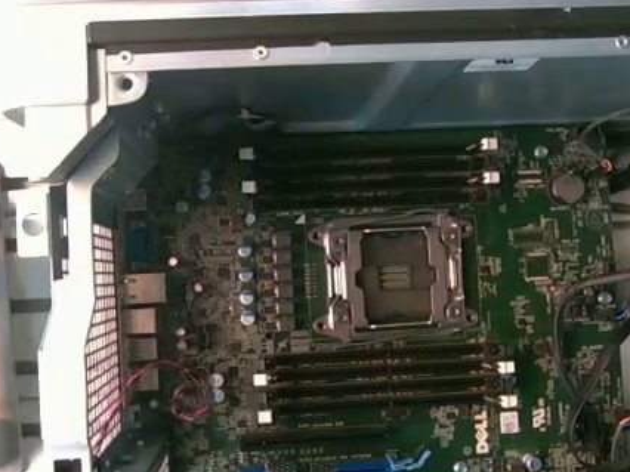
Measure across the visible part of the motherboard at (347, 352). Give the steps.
Physical span ≈ 25.7 cm
Endpoints: (133, 352), (550, 352)
Span in pixels = 550 − 133 = 417 px
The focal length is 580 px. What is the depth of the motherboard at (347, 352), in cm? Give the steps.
Depth = focal length × physical span ÷ span in pixels = 580 × 25.7 ÷ 417 = 35.7 cm
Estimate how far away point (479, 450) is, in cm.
36.1
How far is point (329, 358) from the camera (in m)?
0.358
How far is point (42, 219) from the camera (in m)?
0.226
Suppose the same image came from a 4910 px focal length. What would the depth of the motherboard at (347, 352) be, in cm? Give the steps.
Depth = focal length × physical span ÷ span in pixels = 4910 × 25.7 ÷ 417 = 302.6 cm
